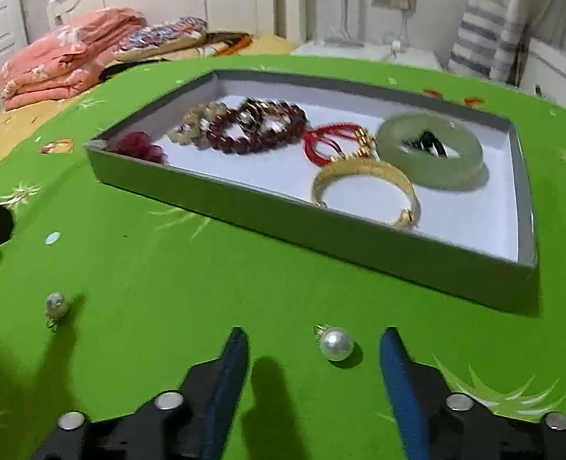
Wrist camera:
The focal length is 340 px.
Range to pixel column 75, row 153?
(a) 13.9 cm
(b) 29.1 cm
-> b
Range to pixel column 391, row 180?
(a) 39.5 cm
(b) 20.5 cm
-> b
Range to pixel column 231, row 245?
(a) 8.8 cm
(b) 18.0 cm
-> b
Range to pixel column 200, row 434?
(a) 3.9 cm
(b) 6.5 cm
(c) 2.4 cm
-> b
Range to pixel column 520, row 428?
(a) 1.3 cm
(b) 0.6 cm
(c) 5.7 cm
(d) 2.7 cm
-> c
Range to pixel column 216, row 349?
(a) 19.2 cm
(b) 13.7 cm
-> b
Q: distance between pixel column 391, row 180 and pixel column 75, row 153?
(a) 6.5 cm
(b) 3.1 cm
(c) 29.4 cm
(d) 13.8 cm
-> c
